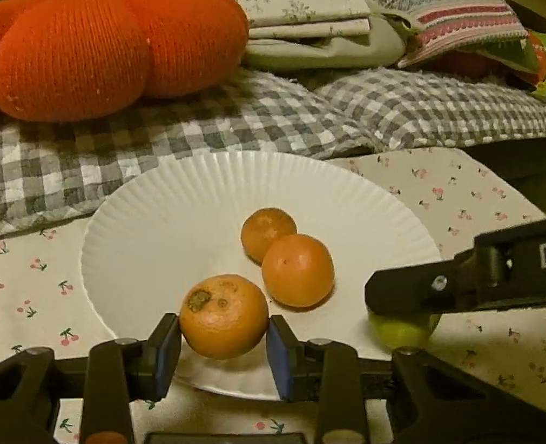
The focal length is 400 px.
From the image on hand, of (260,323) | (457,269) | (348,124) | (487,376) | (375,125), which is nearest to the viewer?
(457,269)

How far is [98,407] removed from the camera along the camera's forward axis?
0.066 m

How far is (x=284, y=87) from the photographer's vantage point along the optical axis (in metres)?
0.449

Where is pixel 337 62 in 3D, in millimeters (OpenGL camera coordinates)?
(95, 224, -535)

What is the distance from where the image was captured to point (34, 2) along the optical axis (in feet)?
0.889

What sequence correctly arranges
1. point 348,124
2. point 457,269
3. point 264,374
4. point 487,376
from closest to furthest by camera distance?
point 457,269, point 264,374, point 487,376, point 348,124

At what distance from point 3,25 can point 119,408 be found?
1.050 ft

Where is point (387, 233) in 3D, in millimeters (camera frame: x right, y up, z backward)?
(78, -8, -267)

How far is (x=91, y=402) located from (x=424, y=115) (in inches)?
18.92

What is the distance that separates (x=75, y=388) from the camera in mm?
84

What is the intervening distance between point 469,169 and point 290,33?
29.7cm

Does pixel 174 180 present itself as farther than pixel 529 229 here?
Yes

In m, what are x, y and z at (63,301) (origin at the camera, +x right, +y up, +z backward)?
(-0.127, -0.049, -0.219)

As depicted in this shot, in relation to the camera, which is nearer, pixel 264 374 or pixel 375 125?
pixel 264 374

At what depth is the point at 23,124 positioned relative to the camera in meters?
0.285

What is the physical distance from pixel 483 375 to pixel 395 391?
0.161 m

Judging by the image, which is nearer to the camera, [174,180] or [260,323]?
[260,323]

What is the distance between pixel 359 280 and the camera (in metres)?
0.247

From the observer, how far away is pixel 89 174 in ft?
0.932

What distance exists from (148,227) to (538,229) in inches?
8.70

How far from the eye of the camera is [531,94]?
671 mm

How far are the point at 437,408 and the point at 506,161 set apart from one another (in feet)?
2.215

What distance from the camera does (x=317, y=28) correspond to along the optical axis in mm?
509
